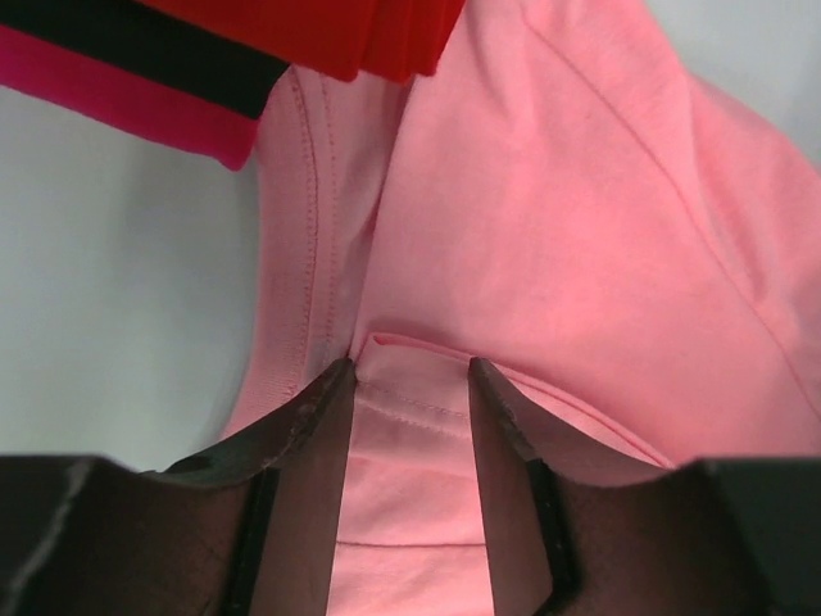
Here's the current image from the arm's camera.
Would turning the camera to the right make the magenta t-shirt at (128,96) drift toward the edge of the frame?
Yes

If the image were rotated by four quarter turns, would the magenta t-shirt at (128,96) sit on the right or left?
Left

